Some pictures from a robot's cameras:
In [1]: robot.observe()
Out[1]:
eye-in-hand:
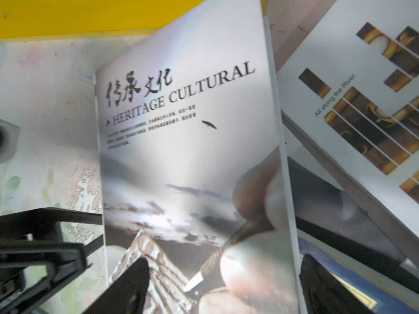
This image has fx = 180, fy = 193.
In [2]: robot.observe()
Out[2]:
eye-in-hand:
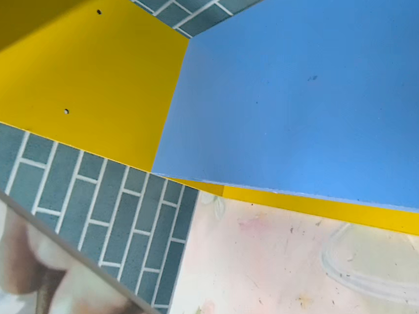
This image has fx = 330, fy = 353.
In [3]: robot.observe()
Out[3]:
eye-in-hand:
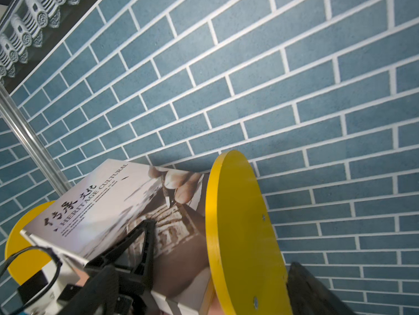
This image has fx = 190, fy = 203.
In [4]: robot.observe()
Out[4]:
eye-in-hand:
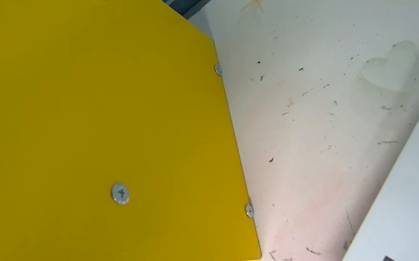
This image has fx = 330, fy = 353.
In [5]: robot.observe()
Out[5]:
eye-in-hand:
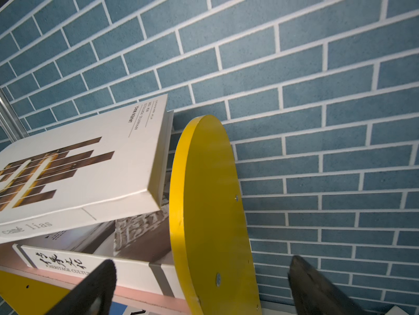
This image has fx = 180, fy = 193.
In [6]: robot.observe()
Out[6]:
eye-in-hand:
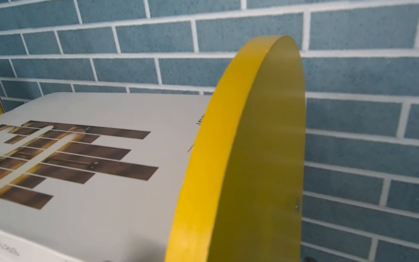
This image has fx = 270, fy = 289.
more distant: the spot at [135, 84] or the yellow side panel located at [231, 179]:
the spot at [135, 84]
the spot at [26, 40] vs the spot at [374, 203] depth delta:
5.5 inches
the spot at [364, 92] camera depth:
10.6 inches
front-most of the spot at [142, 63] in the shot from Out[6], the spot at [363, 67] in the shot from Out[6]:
the spot at [363, 67] in the shot from Out[6]
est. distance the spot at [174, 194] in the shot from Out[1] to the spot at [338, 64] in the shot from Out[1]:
6.6 inches
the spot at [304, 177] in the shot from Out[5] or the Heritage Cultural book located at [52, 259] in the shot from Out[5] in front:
the Heritage Cultural book located at [52, 259] in the shot from Out[5]
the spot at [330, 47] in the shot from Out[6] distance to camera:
10.4 inches
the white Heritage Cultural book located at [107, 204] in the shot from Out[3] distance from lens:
10.3 inches
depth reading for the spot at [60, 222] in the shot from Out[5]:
6.1 inches
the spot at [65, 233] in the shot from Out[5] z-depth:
8.6 inches
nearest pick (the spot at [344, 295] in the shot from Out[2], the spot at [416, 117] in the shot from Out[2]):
the spot at [416, 117] in the shot from Out[2]
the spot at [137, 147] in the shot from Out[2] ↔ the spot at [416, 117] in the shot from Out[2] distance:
14.3 inches
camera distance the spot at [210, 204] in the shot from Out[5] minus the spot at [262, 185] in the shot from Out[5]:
-8.6 inches
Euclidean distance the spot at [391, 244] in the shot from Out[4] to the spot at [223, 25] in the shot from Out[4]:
9.1 inches
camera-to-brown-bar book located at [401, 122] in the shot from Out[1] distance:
5.1 inches
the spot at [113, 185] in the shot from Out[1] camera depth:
6.6 inches
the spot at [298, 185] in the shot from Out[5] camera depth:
14.5 inches
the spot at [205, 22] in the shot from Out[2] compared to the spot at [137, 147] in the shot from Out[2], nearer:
the spot at [137, 147] in the shot from Out[2]
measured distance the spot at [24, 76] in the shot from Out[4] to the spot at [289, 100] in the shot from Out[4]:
7.8 inches
